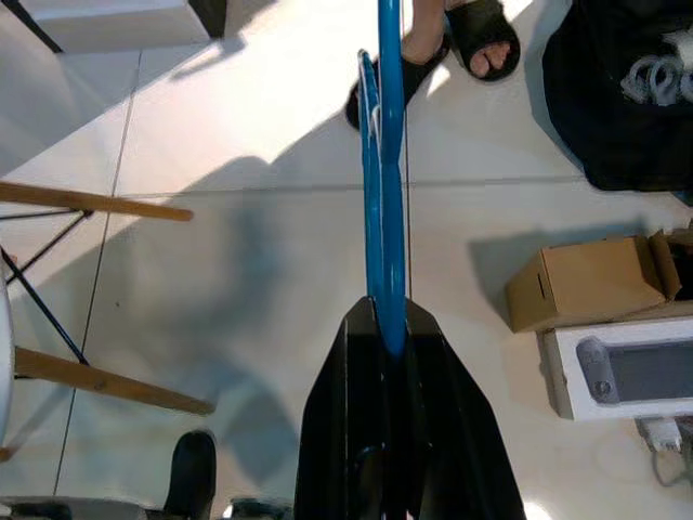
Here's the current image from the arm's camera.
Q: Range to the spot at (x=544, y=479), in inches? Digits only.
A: 23.4
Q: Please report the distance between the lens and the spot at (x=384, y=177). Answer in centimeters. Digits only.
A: 7.5
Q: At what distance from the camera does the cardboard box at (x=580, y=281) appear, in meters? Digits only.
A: 0.491
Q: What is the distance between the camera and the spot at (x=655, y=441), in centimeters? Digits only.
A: 58.9
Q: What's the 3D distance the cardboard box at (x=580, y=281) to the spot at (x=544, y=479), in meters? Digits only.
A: 0.298
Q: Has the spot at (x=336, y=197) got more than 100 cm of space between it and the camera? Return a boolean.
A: False
